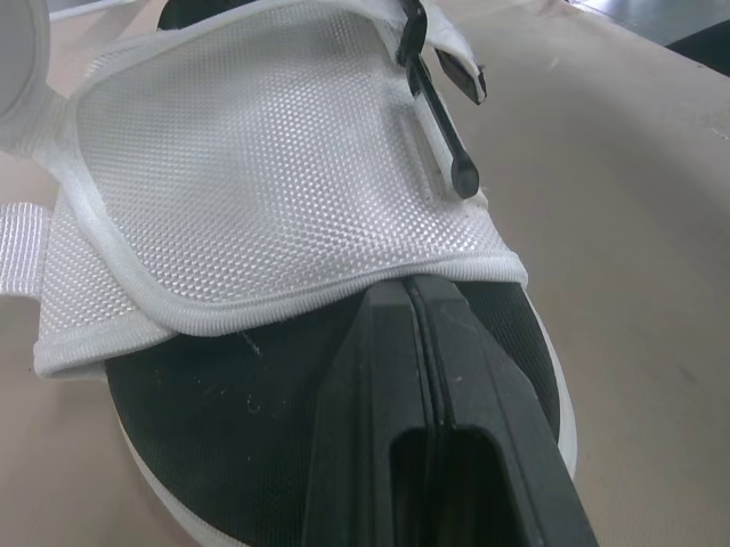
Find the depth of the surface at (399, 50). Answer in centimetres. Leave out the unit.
11.7
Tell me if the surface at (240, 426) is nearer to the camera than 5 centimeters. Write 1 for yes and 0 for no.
0
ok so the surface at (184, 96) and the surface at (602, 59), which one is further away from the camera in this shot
surface at (602, 59)
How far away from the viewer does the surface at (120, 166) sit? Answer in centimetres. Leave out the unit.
12.3
